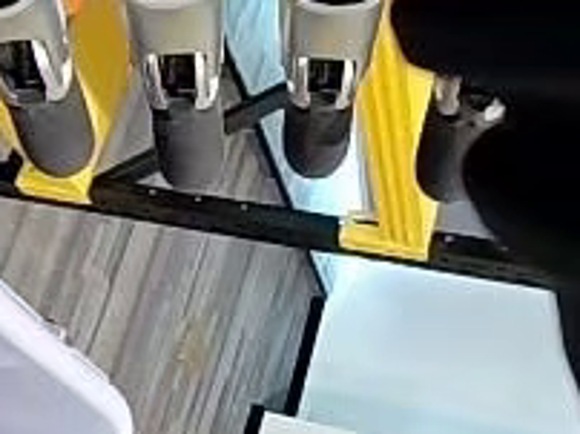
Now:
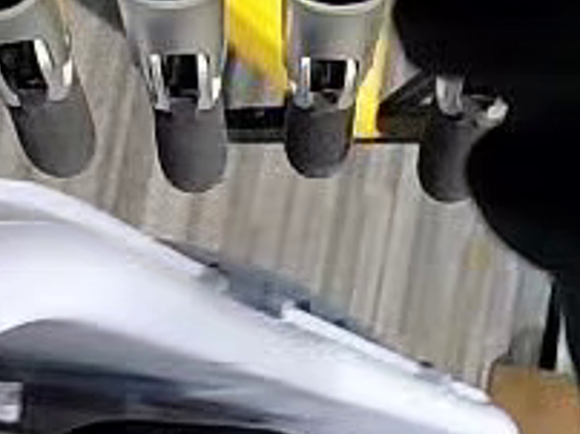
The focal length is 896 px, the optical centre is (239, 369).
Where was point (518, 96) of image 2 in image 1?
on the gripper
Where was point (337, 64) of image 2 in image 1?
on the gripper
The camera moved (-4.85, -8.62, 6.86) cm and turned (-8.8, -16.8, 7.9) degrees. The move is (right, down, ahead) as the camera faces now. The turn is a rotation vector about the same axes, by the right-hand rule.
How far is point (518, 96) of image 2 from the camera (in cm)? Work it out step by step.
In image 1: it moves with the camera, so can't triangulate
Depth by eye ≈ 6.2 cm
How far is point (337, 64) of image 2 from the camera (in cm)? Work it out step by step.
In image 1: it moves with the camera, so can't triangulate
Depth by eye ≈ 15.1 cm
